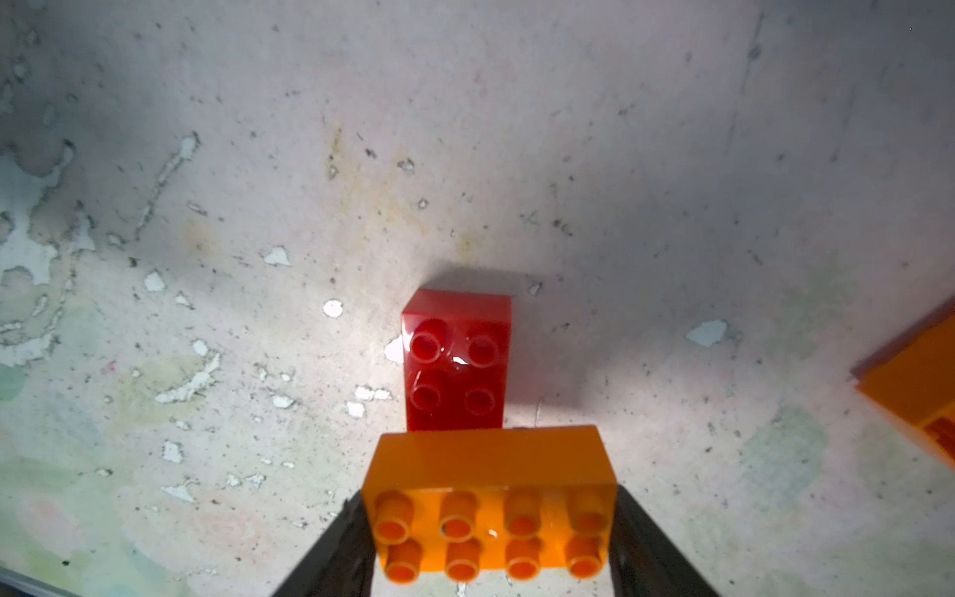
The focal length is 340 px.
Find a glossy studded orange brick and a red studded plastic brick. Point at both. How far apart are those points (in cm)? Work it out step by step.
Glossy studded orange brick: pixel (479, 500), depth ≈ 8.0 cm
Red studded plastic brick: pixel (455, 326), depth ≈ 9.5 cm
Gap in the image plane ≈ 3.9 cm
Depth gap = 9.5 − 8.0 = 1.5 cm
Total distance = √(gap in the image plane² + depth gap²) = √(3.9² + 1.5²) = 4.2 cm
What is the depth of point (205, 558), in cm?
17.6
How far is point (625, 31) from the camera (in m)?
0.087
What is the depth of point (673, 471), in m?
0.136
